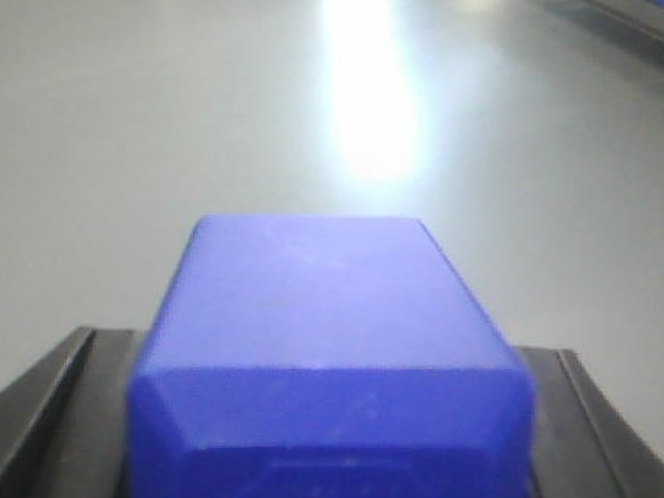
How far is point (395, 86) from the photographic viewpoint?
2344 millimetres

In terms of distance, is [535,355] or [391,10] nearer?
[535,355]

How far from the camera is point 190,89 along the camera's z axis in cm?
240.7

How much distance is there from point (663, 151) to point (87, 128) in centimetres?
158.6

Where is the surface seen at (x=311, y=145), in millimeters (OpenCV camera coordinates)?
(-57, -287, 2107)

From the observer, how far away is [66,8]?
3.03 meters

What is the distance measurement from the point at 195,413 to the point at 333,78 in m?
2.39

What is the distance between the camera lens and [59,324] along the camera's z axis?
1.58 m

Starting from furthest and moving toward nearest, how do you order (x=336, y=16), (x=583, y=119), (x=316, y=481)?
1. (x=336, y=16)
2. (x=583, y=119)
3. (x=316, y=481)

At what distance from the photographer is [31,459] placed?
9.3 cm

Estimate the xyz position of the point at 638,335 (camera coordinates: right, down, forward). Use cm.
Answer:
(58.0, 16.3, 148.7)

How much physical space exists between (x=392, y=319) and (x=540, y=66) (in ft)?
7.99

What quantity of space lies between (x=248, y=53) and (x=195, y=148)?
62.1cm

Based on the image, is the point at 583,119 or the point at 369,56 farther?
the point at 369,56

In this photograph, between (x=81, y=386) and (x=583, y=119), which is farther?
(x=583, y=119)

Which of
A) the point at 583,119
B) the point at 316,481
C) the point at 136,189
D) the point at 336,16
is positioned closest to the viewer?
the point at 316,481

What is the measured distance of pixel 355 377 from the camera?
0.09 metres

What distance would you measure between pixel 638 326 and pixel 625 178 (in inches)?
19.98

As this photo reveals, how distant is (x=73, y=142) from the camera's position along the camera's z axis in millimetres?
2179

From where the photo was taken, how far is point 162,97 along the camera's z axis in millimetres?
2377

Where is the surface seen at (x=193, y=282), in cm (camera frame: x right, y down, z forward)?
(-1.9, 0.5, 10.5)

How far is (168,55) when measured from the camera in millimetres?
2624
